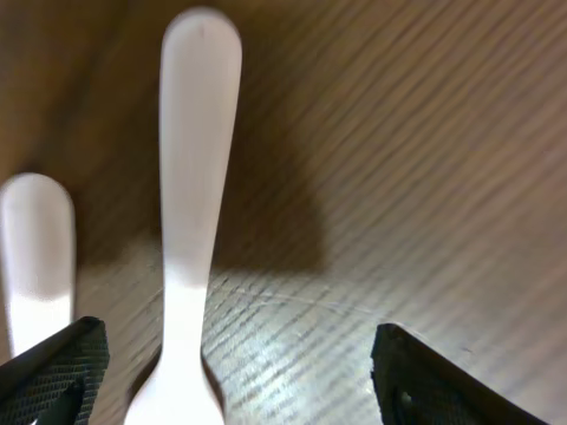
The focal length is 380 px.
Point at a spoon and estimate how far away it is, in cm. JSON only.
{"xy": [32, 204], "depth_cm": 11.9}
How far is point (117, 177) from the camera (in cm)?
11.8
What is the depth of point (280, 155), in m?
0.115
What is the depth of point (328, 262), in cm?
12.0
